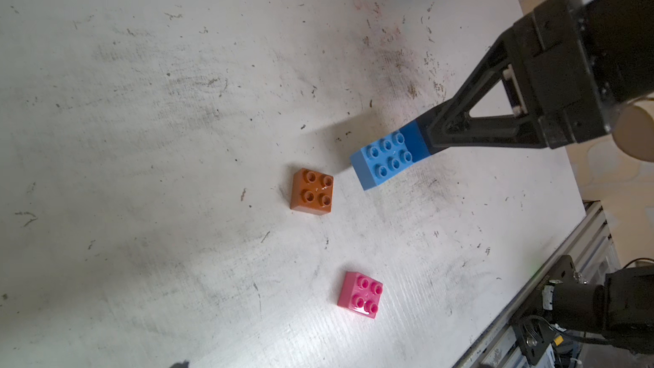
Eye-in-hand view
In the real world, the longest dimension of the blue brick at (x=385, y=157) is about 6.6 cm.
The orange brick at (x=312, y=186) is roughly 3.5 cm across.
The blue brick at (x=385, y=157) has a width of 3.1 cm.
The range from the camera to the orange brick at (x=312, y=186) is 24.3 cm.
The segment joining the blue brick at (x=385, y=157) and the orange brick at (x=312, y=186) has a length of 6.8 cm.
